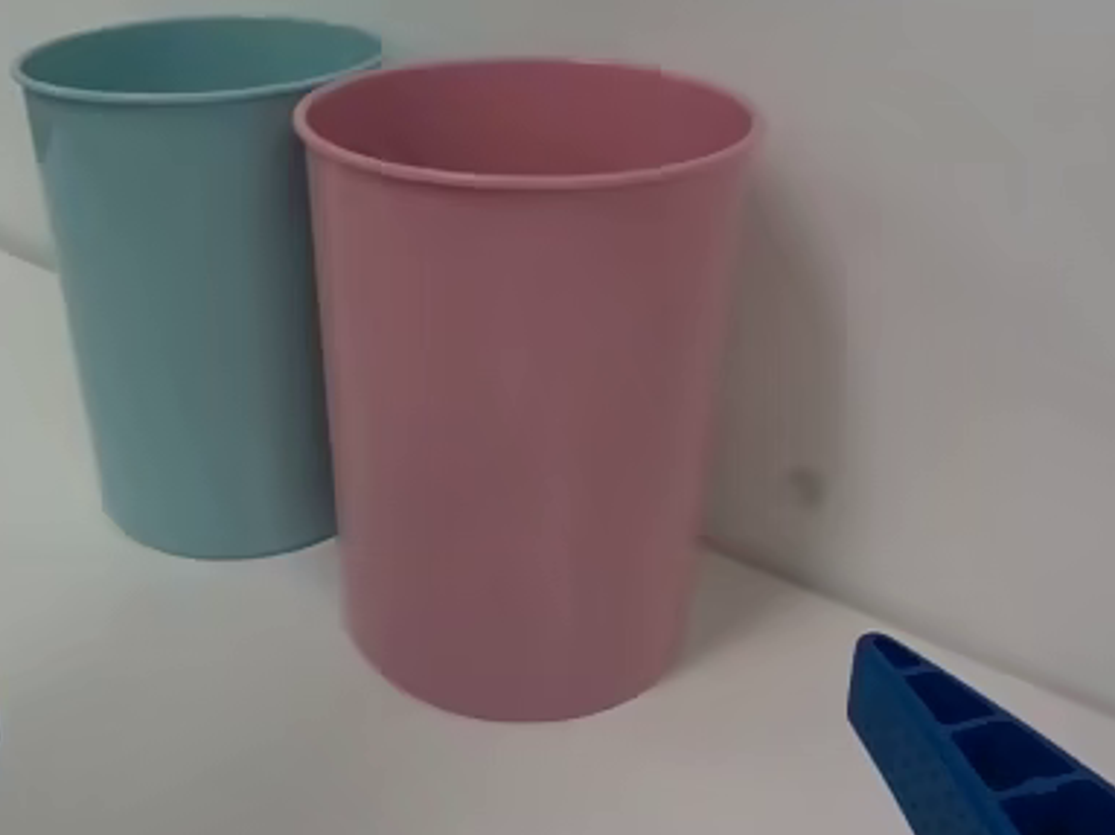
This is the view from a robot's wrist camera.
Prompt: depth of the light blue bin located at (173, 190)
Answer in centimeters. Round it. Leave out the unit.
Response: 45

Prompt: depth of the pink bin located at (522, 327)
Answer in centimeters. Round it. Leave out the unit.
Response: 36

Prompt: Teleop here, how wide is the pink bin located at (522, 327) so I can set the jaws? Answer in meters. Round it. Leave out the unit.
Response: 0.14

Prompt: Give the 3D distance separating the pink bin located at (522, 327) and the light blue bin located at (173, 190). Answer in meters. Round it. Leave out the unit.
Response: 0.16

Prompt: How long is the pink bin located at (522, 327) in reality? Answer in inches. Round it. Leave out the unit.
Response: 10

